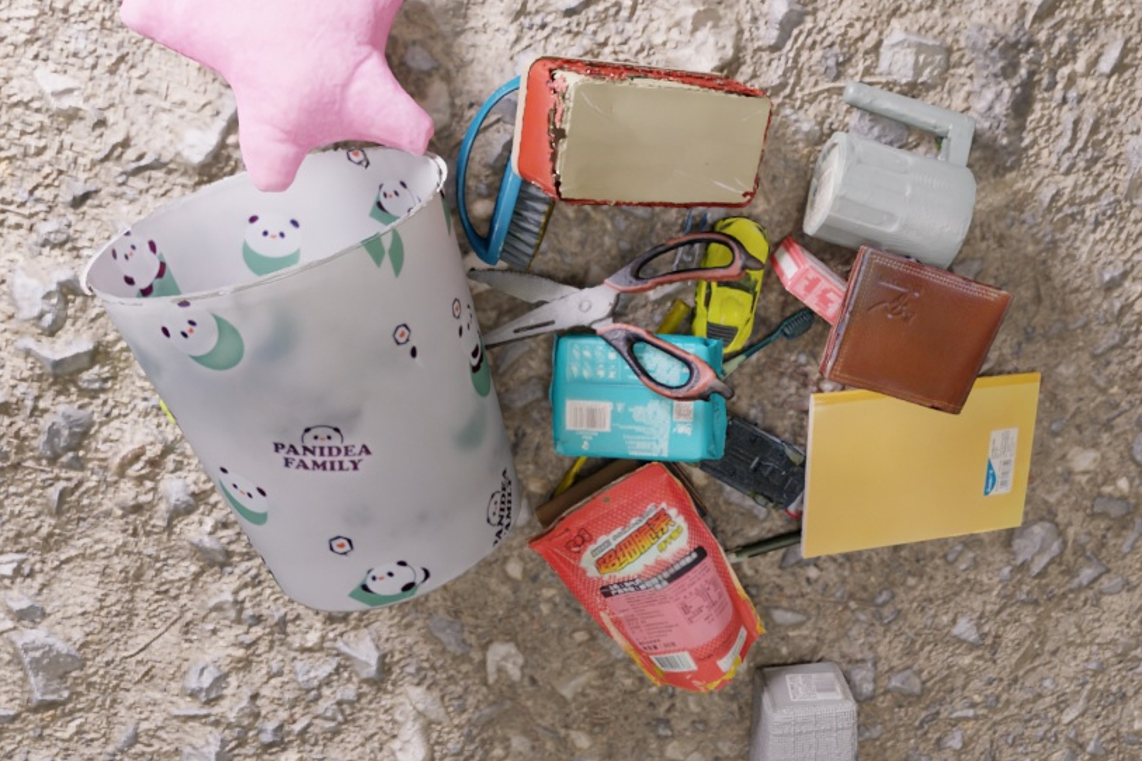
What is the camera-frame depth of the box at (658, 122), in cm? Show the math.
Edges: (515, 125), (764, 150)
True size across the line of sight ≈ 16.7 cm
Size in the image = √((764 − 515)² + (150 − 125)²) = 250 px
Focal length ≈ 1290 px
Depth = focal length × true size ÷ size in the image = 1290 × 16.7 ÷ 250 = 86.2 cm
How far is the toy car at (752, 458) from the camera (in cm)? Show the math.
Edges: (701, 461), (795, 514)
True size across the line of sight ≈ 8.6 cm
Size in the image = √((795 − 701)² + (514 − 461)²) = 108 px
Depth = focal length × true size ÷ size in the image = 1290 × 8.6 ÷ 108 = 102.7 cm
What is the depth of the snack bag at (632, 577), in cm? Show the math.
Edges: (570, 487), (736, 675)
True size across the line of sight ≈ 20.0 cm
Size in the image = √((736 − 570)² + (675 − 487)²) = 251 px
Depth = focal length × true size ÷ size in the image = 1290 × 20.0 ÷ 251 = 102.8 cm
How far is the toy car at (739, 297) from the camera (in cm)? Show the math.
Edges: (755, 221), (724, 355)
True size across the line of sight ≈ 10.4 cm
Size in the image = √((755 − 724)² + (355 − 221)²) = 138 px
Depth = focal length × true size ÷ size in the image = 1290 × 10.4 ÷ 138 = 97.2 cm
